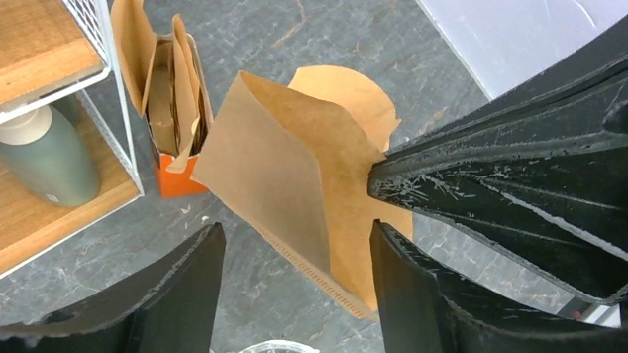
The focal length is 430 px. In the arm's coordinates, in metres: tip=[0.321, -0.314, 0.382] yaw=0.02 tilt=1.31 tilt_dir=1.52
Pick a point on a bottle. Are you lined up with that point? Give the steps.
Bottle: at (37, 144)
Spot straight below the gripper: (296, 234)
Offset right in the picture ≈ -0.165 m
Offset up in the picture ≈ 0.125 m
Picture right, in the arm's axes = (cos(yaw), sin(yaw)) = (cos(0.02), sin(0.02)) = (1.000, 0.020)
Picture up, in the arm's axes = (-sin(yaw), cos(yaw)) = (-0.020, 1.000)
Move = offset right * picture right + offset up * picture up = -0.165 * (1.000, 0.020) + 0.125 * (-0.020, 1.000) = (-0.168, 0.122) m
New position = tip + move = (0.321, -0.314) + (-0.168, 0.122) = (0.153, -0.192) m
Distance to move = sqrt((-0.168)^2 + 0.122^2) = 0.208 m
Lined up (within 0.02 m)? 0.208 >= 0.02, so no
